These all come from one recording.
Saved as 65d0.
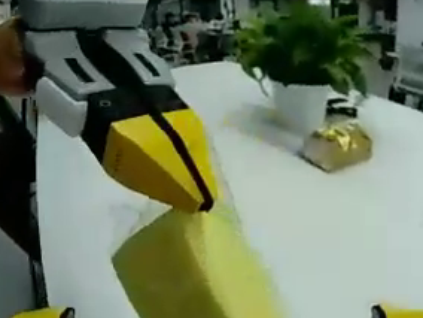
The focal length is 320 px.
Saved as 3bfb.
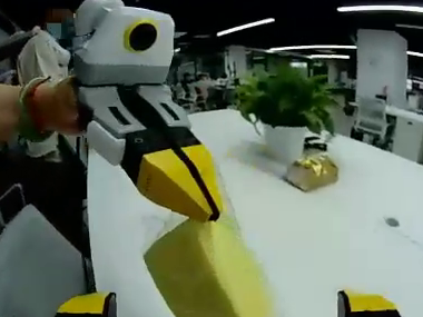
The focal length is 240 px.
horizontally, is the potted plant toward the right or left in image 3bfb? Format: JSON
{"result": "right"}
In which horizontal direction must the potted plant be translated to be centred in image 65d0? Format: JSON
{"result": "left"}
